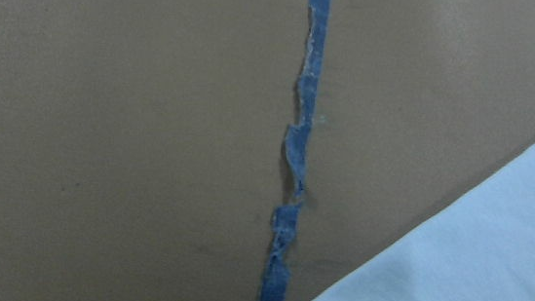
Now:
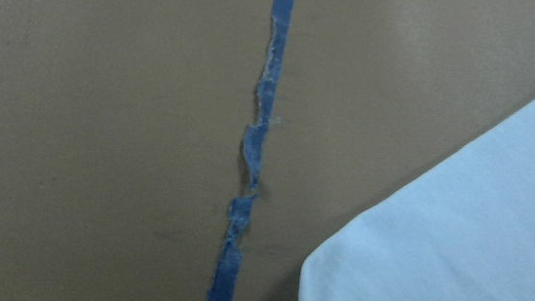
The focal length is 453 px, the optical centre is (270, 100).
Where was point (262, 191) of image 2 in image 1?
[308, 198]
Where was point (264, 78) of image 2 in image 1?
[305, 73]
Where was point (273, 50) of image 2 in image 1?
[313, 42]
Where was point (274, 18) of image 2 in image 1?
[312, 8]
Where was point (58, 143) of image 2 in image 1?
[81, 145]
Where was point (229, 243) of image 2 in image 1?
[275, 257]
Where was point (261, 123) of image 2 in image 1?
[304, 122]
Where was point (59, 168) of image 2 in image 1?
[82, 172]
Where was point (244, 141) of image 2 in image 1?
[285, 143]
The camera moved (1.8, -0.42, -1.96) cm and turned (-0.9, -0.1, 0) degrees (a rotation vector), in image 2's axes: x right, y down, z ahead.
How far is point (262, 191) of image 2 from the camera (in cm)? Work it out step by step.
Same point in image 1: (308, 198)
Lens distortion: small
Corrected for the turn = (308, 198) rotated by (0.9, 0.1, 0) degrees = (309, 191)
Parallax in x = 309 - 262 = 47 px
Pixels from centre = 309 - 270 = 39 px
Depth = (focal length * move right - pixels from centre * move ahead) / parallax = (453 * 1.8 - 39 * (-1.96)) / 47 = (815.4 - (-76.44)) / 47 = 891.84 / 47 = 19.0 cm
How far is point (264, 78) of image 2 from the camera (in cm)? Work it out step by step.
Same point in image 1: (305, 73)
Lens distortion: small
Corrected for the turn = (305, 73) rotated by (0.9, 0.1, 0) degrees = (306, 66)
Parallax in x = 306 - 264 = 42 px
Pixels from centre = 306 - 270 = 36 px
Depth = (focal length * move right - pixels from centre * move ahead) / parallax = (453 * 1.8 - 36 * (-1.96)) / 42 = (815.4 - (-70.56)) / 42 = 885.96 / 42 = 21.1 cm
